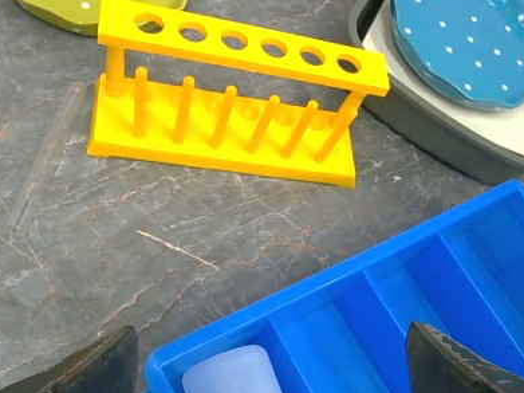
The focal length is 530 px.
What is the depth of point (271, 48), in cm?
42.2
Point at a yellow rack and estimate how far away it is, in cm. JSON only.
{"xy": [184, 124], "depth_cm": 41.9}
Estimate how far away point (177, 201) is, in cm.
43.1
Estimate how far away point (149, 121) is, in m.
0.438
